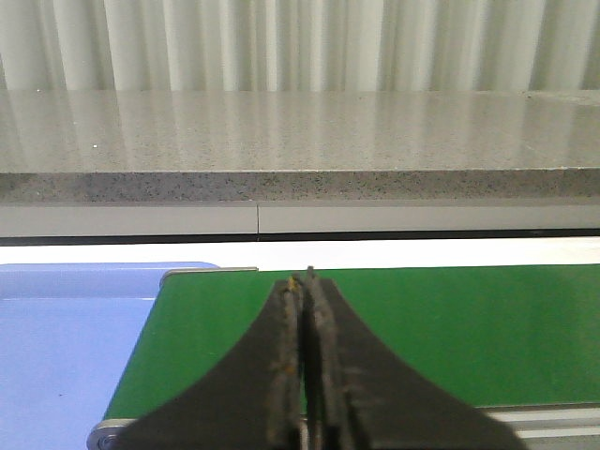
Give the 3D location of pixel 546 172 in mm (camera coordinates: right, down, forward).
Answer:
(284, -39, 539)

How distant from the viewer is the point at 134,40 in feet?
3.157

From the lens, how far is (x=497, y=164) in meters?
0.552

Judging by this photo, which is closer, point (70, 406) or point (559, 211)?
point (70, 406)

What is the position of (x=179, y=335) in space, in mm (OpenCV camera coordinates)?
(-80, 85, 308)

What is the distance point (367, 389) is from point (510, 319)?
0.302m

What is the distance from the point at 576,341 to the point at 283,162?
0.349 metres

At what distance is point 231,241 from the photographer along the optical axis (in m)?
0.564

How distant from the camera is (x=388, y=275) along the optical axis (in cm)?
37.9

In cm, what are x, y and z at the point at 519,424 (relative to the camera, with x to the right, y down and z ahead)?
(12.2, 12.1, 25.9)

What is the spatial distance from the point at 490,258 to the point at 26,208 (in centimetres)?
53.1

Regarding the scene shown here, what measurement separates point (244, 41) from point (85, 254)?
1.998 feet

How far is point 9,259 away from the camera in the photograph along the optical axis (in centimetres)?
51.1

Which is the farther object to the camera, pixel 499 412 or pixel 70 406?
pixel 70 406

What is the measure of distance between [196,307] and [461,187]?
352mm

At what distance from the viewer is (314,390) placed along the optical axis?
9.9 centimetres

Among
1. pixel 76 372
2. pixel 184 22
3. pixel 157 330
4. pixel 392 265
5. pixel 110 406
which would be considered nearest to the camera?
pixel 110 406

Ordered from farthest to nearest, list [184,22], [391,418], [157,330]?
[184,22], [157,330], [391,418]

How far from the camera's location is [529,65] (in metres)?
0.969

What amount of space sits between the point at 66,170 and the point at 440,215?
0.437 meters

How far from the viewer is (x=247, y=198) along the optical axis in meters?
0.539

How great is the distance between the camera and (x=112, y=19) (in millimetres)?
943

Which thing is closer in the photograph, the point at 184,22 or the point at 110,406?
the point at 110,406
